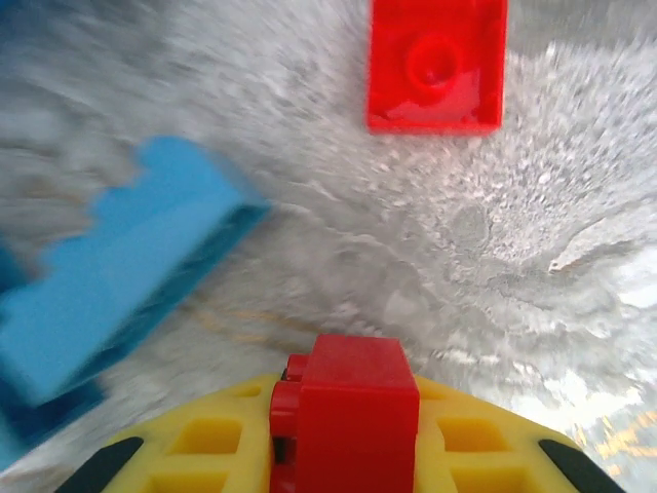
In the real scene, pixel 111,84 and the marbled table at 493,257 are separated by 11.8 cm, point to point.
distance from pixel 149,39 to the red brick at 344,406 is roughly 11.1 cm
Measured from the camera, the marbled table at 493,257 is 10.8 cm away.
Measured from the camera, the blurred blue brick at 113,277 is 8.4 cm away.
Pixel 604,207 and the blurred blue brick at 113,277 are 12.1 cm apart.
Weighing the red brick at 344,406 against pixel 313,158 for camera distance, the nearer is the red brick at 344,406.
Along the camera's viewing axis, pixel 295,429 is 6.6 cm out.
